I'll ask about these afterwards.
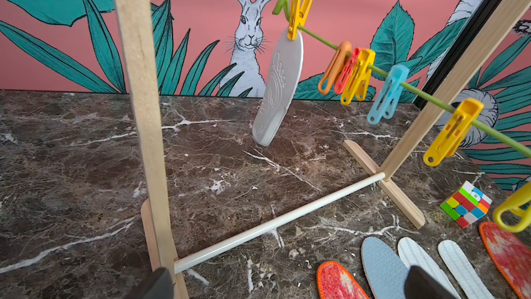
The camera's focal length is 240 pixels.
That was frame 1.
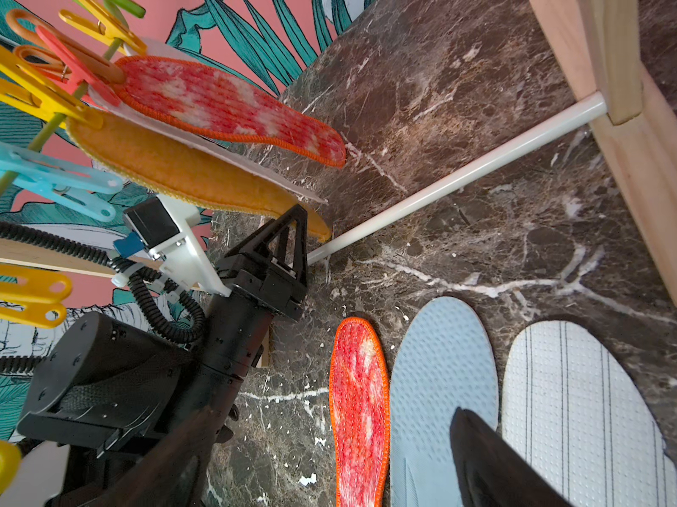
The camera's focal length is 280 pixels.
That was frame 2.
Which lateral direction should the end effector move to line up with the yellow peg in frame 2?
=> Left
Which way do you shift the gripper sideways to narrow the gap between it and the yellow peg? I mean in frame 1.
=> Right
